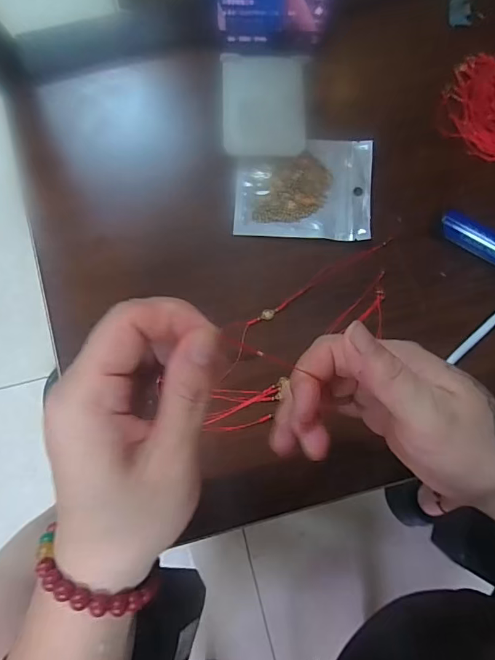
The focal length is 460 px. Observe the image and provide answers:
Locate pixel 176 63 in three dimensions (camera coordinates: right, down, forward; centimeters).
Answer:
(-6.1, -23.1, 39.7)

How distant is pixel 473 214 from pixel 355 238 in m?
0.10

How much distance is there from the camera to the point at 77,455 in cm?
17.9

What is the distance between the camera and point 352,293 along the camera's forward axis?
1.171 ft

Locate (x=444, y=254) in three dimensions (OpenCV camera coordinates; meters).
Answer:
(0.157, -0.060, 0.366)

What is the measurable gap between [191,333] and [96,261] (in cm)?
19.2

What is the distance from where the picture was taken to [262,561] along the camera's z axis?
739 mm

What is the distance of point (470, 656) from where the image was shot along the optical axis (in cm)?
36.5

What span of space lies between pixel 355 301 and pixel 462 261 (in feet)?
0.31

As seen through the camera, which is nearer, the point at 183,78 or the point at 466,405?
the point at 466,405

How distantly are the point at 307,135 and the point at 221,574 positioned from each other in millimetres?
653

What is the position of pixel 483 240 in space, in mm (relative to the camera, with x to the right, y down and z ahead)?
(183, -69, 354)

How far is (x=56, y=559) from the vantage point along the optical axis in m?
0.20

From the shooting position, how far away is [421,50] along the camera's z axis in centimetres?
38.4

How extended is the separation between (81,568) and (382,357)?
15.7cm

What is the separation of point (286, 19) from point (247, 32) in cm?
2.7

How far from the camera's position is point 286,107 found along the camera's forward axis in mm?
369

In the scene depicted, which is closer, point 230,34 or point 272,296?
point 230,34

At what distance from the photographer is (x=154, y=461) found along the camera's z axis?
18.8cm

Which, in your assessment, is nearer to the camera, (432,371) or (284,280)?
(432,371)

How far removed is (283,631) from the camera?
730 millimetres

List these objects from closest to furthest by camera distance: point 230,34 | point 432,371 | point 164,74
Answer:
1. point 432,371
2. point 230,34
3. point 164,74

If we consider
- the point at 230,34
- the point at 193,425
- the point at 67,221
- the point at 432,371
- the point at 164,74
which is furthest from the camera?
the point at 164,74
